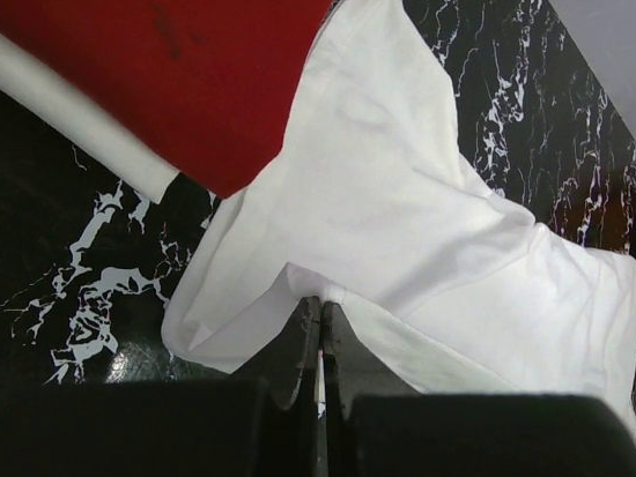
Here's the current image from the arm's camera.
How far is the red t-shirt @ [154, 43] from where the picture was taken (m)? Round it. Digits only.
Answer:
0.16
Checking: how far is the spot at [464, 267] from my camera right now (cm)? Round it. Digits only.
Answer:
38
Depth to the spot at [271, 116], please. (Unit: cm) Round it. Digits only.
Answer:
19
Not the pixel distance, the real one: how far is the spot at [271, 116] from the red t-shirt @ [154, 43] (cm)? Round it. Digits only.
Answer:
5
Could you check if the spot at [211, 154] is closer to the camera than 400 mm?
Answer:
Yes
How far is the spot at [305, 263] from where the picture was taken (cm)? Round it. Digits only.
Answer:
30
